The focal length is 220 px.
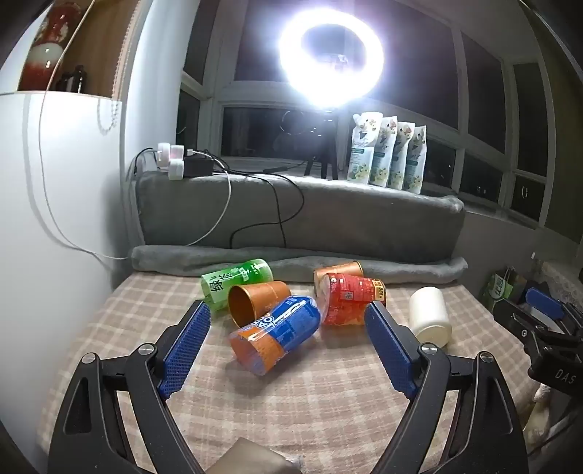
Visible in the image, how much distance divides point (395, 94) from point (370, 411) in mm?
1460

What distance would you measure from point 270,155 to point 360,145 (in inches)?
27.04

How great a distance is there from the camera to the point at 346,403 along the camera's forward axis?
0.688ft

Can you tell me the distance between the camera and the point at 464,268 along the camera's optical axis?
0.45m

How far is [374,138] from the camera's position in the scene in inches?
21.72

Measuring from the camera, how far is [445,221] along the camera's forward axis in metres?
0.48

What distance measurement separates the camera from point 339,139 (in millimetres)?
1111

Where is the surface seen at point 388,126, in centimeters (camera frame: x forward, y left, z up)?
(56.5, -30.6, 35.2)

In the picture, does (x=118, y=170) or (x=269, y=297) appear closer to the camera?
(x=269, y=297)

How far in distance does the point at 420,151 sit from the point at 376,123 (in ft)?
0.58

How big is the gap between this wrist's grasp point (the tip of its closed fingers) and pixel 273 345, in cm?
13.6

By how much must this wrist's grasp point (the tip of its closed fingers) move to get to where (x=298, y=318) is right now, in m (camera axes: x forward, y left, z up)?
(0.146, -0.015, -0.062)

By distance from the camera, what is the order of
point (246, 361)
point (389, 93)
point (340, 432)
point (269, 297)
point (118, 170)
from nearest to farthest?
1. point (340, 432)
2. point (246, 361)
3. point (269, 297)
4. point (118, 170)
5. point (389, 93)

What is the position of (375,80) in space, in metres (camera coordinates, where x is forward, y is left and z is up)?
(0.429, -0.225, 0.413)

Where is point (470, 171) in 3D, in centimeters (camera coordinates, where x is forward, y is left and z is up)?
(117.7, -134.9, 52.0)

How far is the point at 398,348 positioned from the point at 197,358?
0.883ft

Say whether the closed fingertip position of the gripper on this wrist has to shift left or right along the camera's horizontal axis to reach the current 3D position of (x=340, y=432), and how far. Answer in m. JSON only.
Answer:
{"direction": "right", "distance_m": 0.057}

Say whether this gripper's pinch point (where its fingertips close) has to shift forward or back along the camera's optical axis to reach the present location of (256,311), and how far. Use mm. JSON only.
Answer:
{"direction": "forward", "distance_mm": 161}

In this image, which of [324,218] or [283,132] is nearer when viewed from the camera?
[324,218]

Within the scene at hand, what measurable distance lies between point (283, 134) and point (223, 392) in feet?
3.91

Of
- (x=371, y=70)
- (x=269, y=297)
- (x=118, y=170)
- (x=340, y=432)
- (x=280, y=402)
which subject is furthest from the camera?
(x=371, y=70)

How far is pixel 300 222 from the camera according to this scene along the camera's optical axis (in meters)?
0.46

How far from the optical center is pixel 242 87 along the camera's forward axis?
3.136 feet

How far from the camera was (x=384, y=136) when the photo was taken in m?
0.57

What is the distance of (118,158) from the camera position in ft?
1.26

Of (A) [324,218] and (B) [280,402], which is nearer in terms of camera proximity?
(B) [280,402]

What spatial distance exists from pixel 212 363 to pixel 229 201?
302mm
